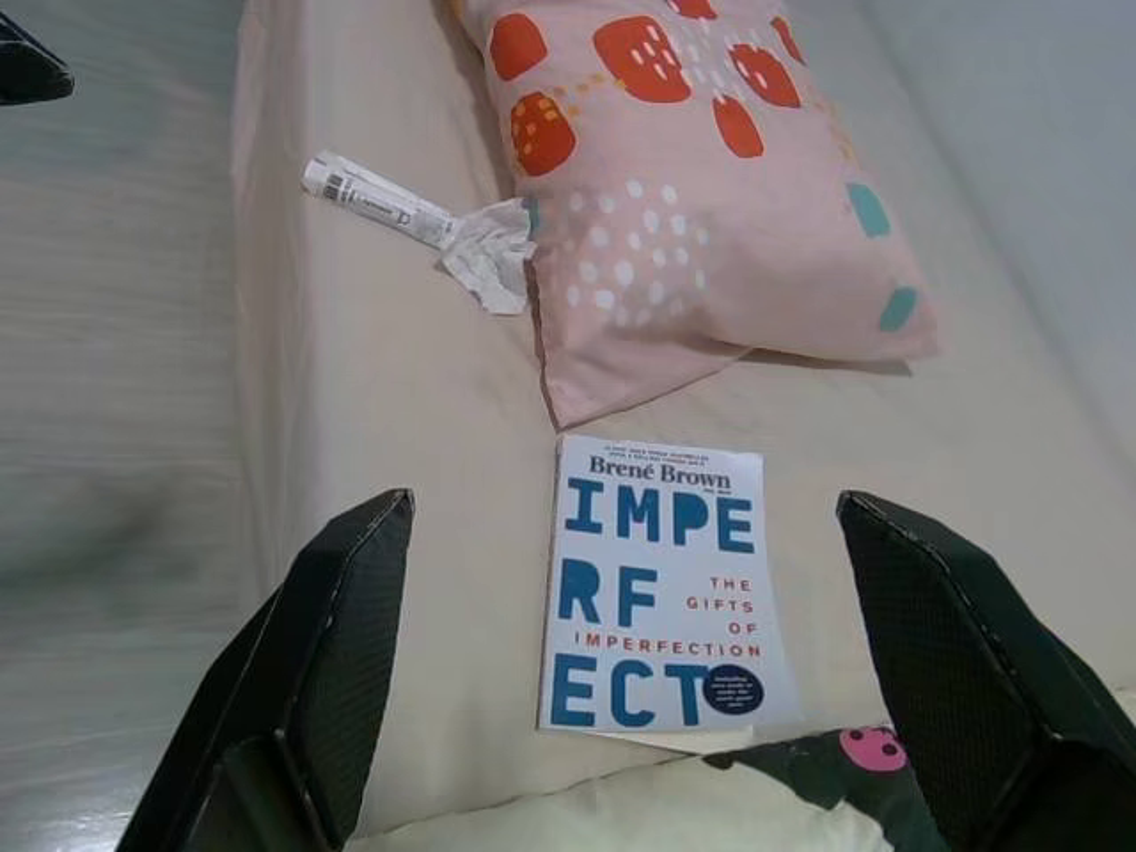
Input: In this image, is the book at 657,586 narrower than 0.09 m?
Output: No.
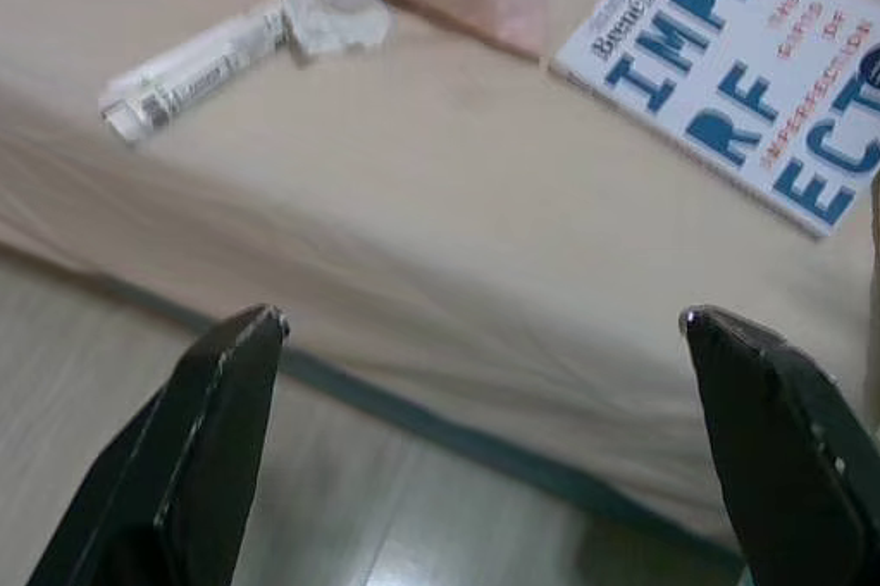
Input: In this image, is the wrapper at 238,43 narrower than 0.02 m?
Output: No.
